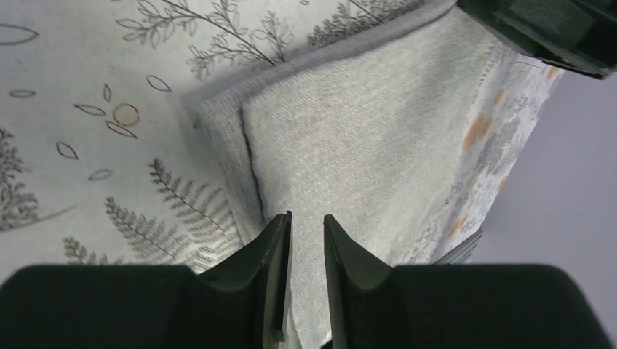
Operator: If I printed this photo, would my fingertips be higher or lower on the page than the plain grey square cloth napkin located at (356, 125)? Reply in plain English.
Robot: The fingertips are lower in the photo.
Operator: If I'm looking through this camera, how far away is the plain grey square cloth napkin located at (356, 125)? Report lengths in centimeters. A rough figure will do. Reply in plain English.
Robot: Roughly 18 cm from the viewpoint.
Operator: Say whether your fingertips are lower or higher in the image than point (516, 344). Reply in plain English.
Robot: The fingertips are higher in the image.
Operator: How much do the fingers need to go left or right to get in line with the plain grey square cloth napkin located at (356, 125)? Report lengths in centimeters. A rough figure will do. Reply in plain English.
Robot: Looks like 3 cm to the right.
